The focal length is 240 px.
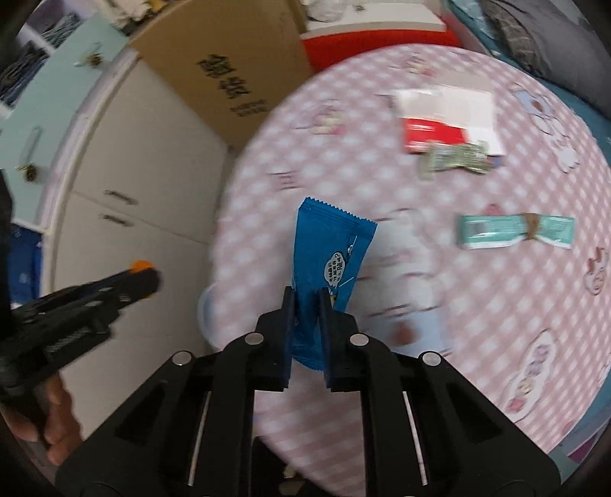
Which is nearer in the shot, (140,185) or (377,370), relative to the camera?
(377,370)

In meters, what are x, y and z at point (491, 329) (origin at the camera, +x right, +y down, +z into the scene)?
(0.148, 0.075, 0.134)

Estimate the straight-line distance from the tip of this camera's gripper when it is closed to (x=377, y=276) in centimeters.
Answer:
6.8

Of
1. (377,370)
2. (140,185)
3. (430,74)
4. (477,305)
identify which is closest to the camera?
(377,370)

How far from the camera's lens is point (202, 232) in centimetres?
93.6

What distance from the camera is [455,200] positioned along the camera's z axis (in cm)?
16.8

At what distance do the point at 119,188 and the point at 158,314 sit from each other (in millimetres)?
438

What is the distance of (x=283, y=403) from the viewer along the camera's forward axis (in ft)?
0.54

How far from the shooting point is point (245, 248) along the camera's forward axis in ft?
0.69

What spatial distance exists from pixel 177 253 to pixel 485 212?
2.952 ft

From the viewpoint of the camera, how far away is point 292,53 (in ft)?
2.04

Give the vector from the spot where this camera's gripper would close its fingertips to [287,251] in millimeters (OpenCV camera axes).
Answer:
(-18, -23, 69)

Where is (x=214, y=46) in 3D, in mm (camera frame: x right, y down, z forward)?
(-285, -577, 505)

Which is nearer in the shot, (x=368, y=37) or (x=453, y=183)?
(x=453, y=183)

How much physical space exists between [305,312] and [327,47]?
1144 millimetres

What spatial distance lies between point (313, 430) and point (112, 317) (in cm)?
17.7

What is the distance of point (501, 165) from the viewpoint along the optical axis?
0.16 m

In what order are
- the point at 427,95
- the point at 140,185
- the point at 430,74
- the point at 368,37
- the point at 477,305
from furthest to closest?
the point at 368,37, the point at 140,185, the point at 430,74, the point at 427,95, the point at 477,305

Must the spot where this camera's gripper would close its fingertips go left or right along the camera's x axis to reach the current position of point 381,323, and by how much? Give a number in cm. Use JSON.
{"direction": "right", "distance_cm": 5.5}

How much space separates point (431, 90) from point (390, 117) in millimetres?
53

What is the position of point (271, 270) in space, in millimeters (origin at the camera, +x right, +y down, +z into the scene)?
(-30, 29, 198)

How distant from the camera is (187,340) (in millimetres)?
793

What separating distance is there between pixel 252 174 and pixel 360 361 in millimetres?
203

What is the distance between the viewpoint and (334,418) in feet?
0.49

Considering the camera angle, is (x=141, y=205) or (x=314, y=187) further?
(x=141, y=205)

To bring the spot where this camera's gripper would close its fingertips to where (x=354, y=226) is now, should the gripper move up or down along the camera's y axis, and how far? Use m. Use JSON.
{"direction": "up", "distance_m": 0.042}

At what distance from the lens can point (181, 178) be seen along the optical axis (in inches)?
31.51
